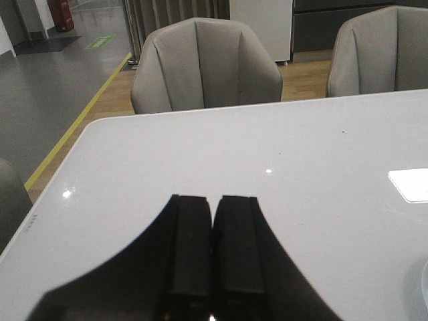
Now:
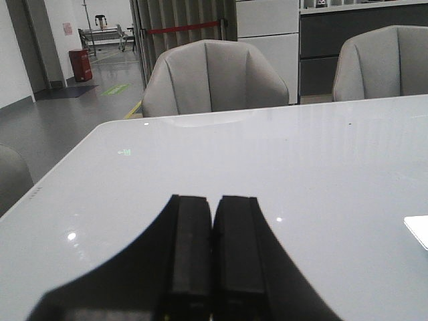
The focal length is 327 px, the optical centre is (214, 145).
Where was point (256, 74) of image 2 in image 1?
[249, 59]
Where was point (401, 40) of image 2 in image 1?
[401, 25]
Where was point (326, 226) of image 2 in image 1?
[316, 275]
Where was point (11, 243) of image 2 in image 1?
[14, 291]
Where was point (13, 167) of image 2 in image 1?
[5, 179]
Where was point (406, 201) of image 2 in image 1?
[393, 244]
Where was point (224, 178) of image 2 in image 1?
hidden
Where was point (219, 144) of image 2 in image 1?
[212, 156]
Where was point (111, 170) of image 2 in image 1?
[105, 192]
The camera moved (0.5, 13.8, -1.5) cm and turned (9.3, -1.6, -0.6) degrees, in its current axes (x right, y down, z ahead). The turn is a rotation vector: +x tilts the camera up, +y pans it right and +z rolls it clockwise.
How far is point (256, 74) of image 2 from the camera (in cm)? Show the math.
Same point in image 1: (249, 59)
Lens distortion: small
With the camera's turn undone = (249, 59) rotated by (-9.3, 1.6, 0.6) degrees = (258, 114)
Parallax in y = 114 - 74 = 40 px
Pixels from centre = 114 - 145 = -31 px
Depth = (focal length * move down - pixels from centre * move ahead) / parallax = (327 * 13.8 - (-31) * (-1.5)) / 40 = (4512.6 - 46.5) / 40 = 4466.1 / 40 = 111.7 cm
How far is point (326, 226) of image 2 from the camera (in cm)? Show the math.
Same point in image 1: (316, 275)
Lens distortion: small
With the camera's turn undone = (316, 275) rotated by (-9.3, 1.6, 0.6) degrees = (333, 344)
Parallax in y = 344 - 226 = 118 px
Pixels from centre = 344 - 145 = 199 px
Depth = (focal length * move down - pixels from centre * move ahead) / parallax = (327 * 13.8 - 199 * (-1.5)) / 118 = (4512.6 - (-298.5)) / 118 = 4811.1 / 118 = 40.8 cm
